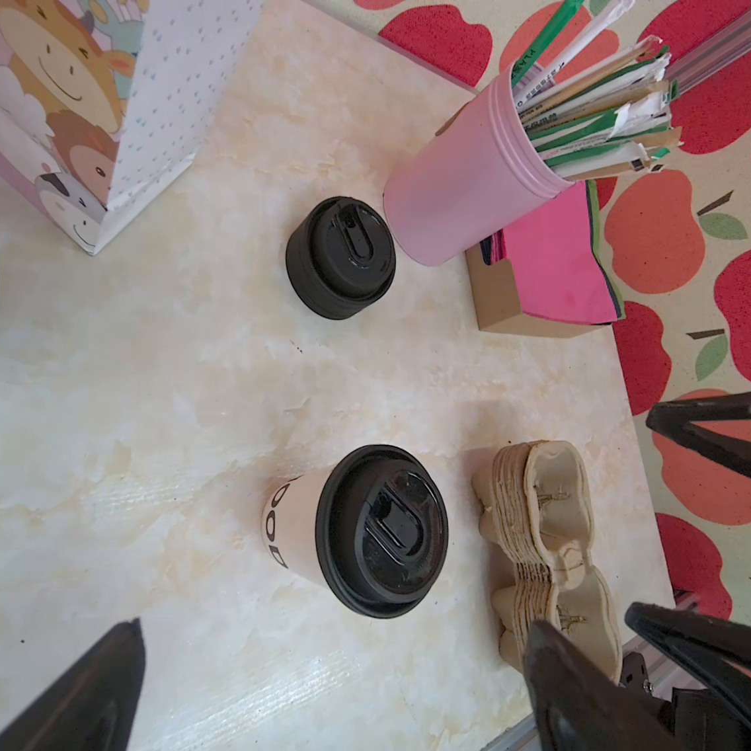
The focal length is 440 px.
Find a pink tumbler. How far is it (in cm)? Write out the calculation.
Pixel: (476, 177)
Edge pixels: (440, 135), (495, 230)
Apparent size = √((495 - 440)² + (230 - 135)²) = 110 px
Physical size ≈ 9.5 cm
Depth = focal length · physical size / apparent size = 440 · 9.5 / 110 = 38.0 cm
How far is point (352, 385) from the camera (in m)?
0.398
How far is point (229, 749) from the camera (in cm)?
28.5
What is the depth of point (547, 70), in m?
0.363
